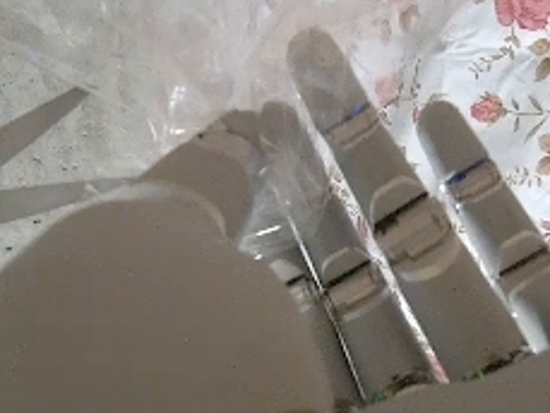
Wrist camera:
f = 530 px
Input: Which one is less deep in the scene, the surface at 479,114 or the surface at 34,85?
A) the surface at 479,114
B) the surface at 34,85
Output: A
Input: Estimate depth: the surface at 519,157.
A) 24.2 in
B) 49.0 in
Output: A
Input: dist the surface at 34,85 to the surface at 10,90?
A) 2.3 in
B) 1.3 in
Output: B
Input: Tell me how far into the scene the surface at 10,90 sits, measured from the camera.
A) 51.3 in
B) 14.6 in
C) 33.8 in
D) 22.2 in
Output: C
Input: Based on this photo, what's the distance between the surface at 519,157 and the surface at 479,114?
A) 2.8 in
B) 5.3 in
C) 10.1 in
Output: A
